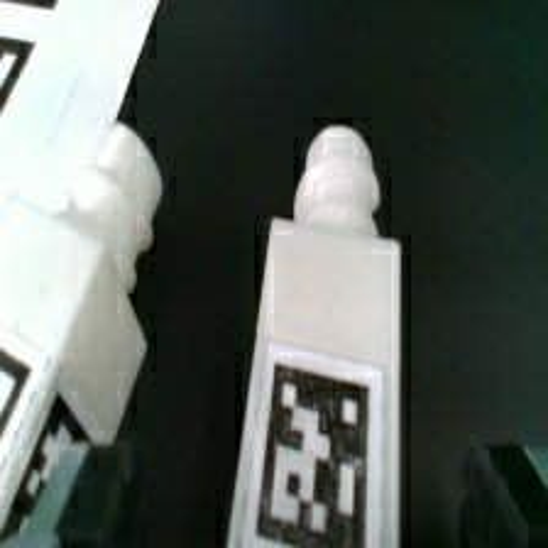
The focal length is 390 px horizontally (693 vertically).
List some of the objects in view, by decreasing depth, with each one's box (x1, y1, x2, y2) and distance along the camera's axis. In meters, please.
1. white paper sheet: [0, 0, 157, 213]; 0.160 m
2. white plastic connector block: [0, 125, 161, 524]; 0.089 m
3. white plastic connector block: [228, 127, 401, 548]; 0.076 m

